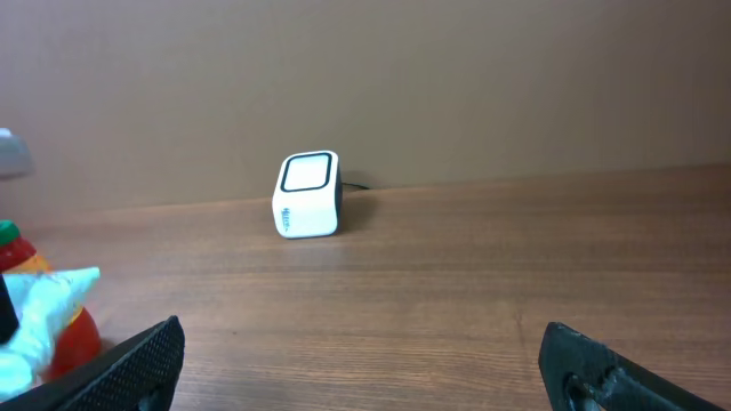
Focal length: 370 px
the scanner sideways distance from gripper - left 7 centimetres
